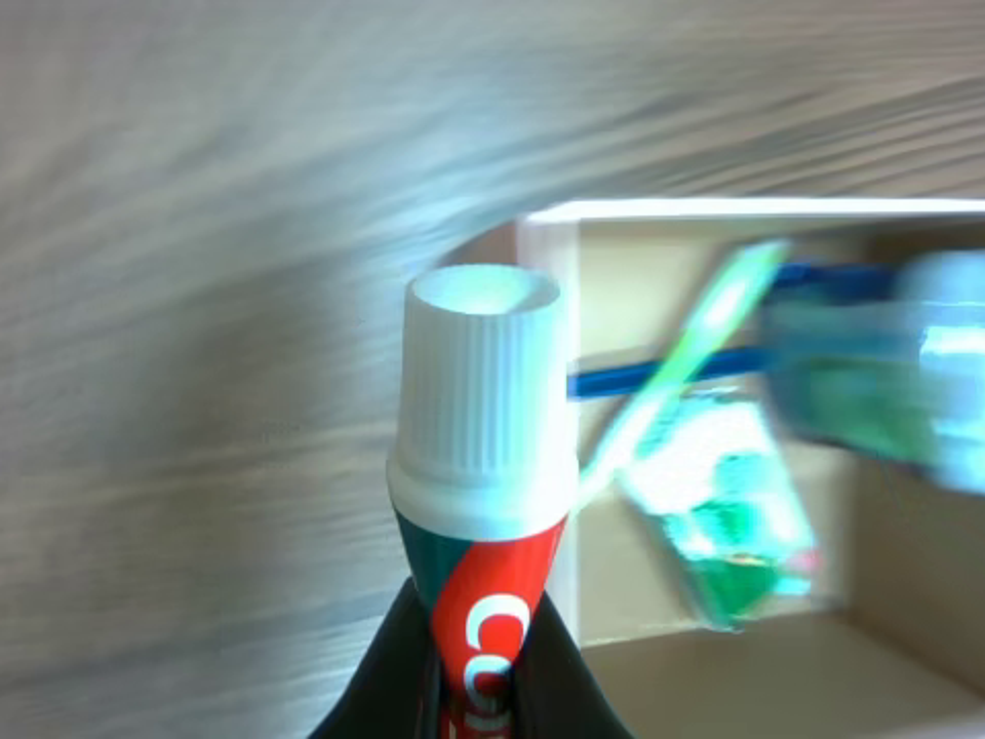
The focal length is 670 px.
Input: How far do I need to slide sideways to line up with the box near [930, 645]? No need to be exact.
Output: right: 0.19 m
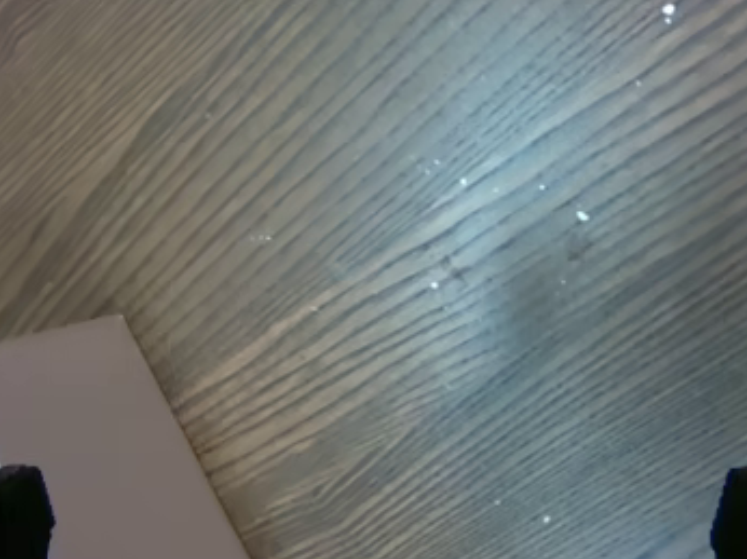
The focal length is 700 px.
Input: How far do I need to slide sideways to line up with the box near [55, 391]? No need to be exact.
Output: left: 0.13 m
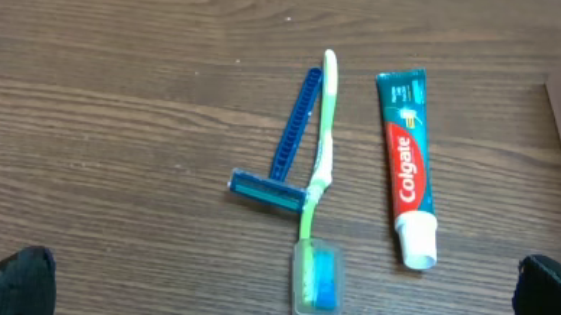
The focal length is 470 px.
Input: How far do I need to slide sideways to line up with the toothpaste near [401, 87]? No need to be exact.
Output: right: 0.08 m
